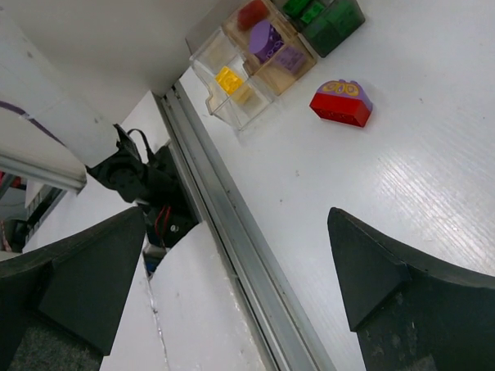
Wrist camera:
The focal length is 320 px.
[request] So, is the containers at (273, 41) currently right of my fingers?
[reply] yes
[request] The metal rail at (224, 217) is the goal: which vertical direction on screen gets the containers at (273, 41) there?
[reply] down
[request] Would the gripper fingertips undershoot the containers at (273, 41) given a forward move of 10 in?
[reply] yes
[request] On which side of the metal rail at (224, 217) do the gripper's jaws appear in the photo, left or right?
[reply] right
